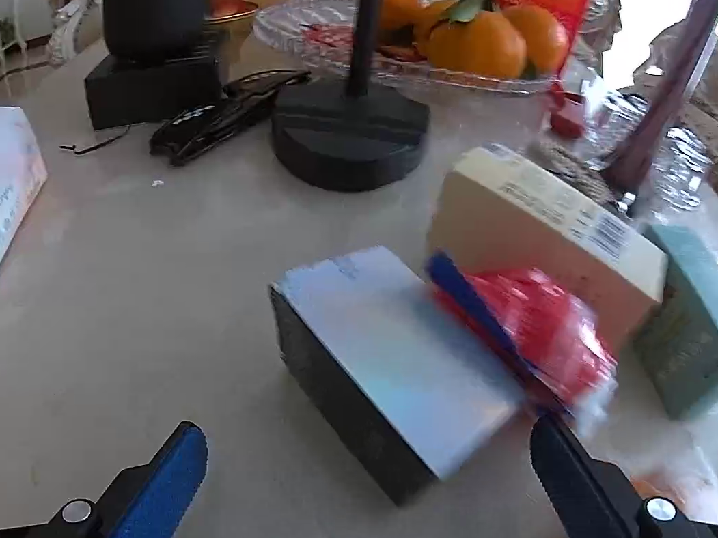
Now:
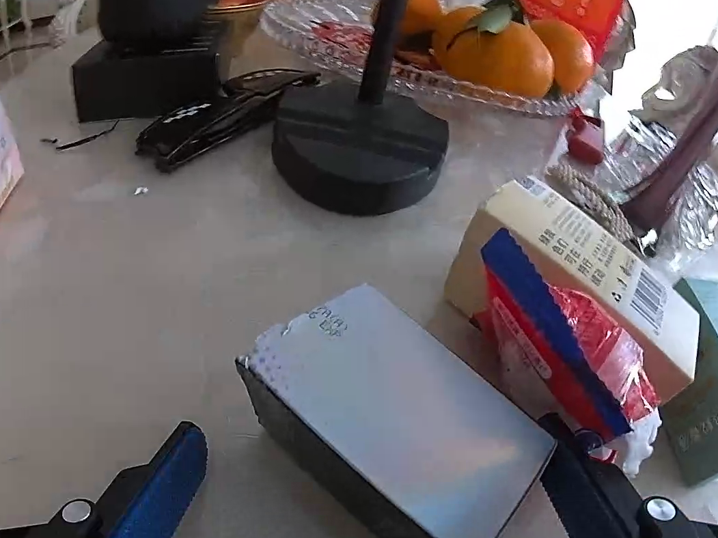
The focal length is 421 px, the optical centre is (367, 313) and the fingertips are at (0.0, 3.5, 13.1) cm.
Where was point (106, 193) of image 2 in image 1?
[126, 187]
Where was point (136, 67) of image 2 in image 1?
[141, 78]
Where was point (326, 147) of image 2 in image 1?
[320, 135]
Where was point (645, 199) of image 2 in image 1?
[622, 163]
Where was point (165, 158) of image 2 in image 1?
[177, 154]
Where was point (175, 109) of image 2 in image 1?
[182, 112]
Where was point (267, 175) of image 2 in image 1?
[269, 164]
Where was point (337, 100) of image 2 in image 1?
[327, 94]
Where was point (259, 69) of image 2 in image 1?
[256, 71]
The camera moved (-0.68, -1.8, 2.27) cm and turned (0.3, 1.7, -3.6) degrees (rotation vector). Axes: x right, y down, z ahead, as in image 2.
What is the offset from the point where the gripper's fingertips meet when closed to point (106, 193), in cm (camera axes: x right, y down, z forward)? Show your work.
Same point in image 1: (126, 187)
Lens distortion: too large to triangulate
Depth by eye ≈ 16.9 cm
Right of the camera ≈ -12.6 cm
Down from the camera ≈ -5.8 cm
From the fingertips = (right, down, depth) - fingertips = (-12.6, -5.8, 16.9) - (0.0, 3.5, 13.1) = (-12.6, -9.3, 3.8) cm
Is that point where the fingertips would close? no
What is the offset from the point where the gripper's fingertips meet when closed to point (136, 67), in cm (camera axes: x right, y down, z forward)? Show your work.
Same point in image 1: (141, 78)
Lens distortion: too large to triangulate
Depth by eye ≈ 18.7 cm
Right of the camera ≈ -13.5 cm
Down from the camera ≈ -14.3 cm
From the fingertips = (right, down, depth) - fingertips = (-13.5, -14.3, 18.7) - (0.0, 3.5, 13.1) = (-13.5, -17.8, 5.6) cm
Is that point where the fingertips would close? no
